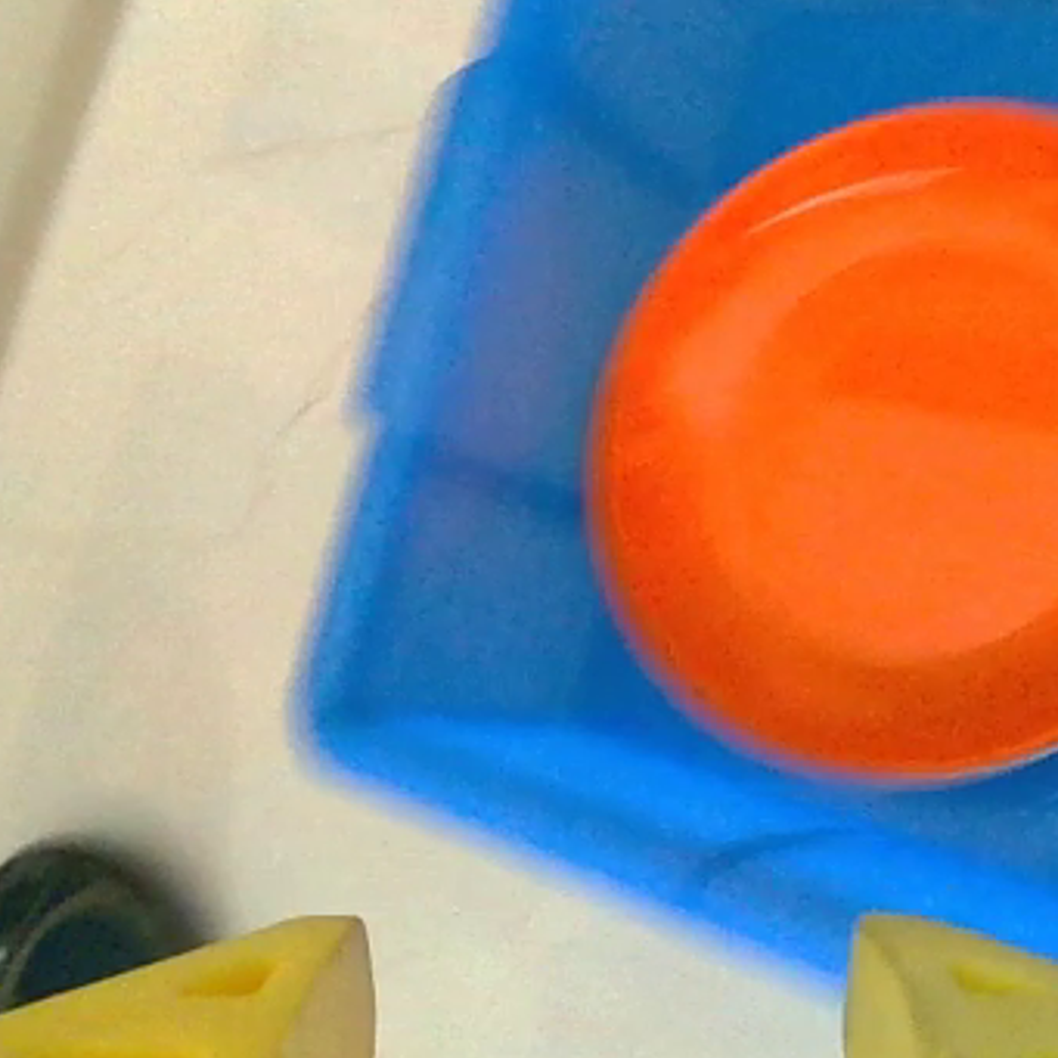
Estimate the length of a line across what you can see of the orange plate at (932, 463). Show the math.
True size ≈ 15.1 cm
Opposite edges: (936, 107), (936, 777)
Size in pixels = 777 - 107 = 670 px
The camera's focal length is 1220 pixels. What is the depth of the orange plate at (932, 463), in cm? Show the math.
Distance = focal length · true size / size in pixels = 1220 · 15.1 / 670 = 27.5 cm
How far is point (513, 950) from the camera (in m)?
0.347
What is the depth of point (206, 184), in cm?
48.2
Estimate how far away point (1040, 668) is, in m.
0.258
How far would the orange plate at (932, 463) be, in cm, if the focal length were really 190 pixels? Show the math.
Distance = focal length · true size / size in pixels = 190 · 15.1 / 670 = 4.3 cm
